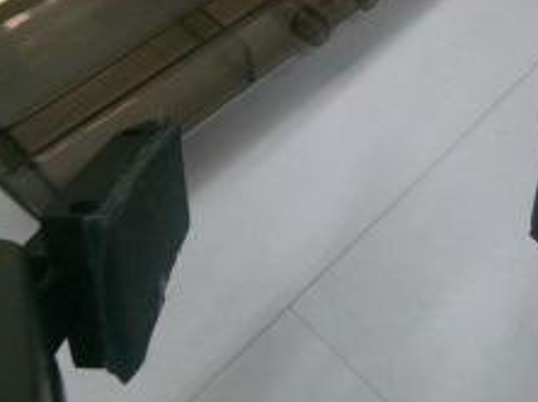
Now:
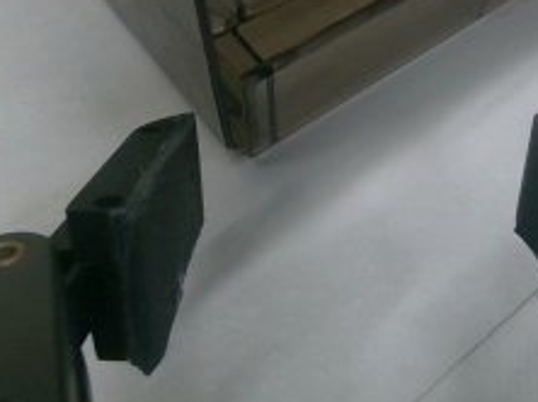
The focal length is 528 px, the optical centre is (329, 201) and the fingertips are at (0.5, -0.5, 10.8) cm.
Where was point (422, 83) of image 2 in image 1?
[207, 141]
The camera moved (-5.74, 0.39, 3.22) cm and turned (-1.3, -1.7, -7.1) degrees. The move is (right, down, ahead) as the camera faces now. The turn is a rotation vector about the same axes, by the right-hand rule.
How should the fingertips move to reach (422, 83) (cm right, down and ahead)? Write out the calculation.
Match in image 1: (207, 141)
Lens distortion: small
With the camera's turn undone = (207, 141) rotated by (1.3, 1.7, 7.1) degrees = (232, 116)
Disparity in x = 232 − 422 = -190 px
Pixels from centre = 232 − 329 = -97 px
Depth = (focal length × move right − pixels from centre × move ahead) / disparity = (528 × (-5.74) − (-97) × 3.22) / (-190) = (-3030.72 − (-312.34)) / (-190) = -2718.38 / (-190) = 14.3 cm
Right of the camera = (x − centre x) × depth / focal length = (422 − 329) × 14.3 / 528 = 2.5 cm
Down from the camera = (y − centre y) × depth / focal length = (83 − 201) × 14.3 / 528 = -3.2 cm
From the fingertips = (right, down, depth) − fingertips = (2.5, -3.2, 14.3) − (0.5, -0.5, 10.8) = (2.0, -2.7, 3.5) cm
If I closed now, would that point be between the fingertips? no
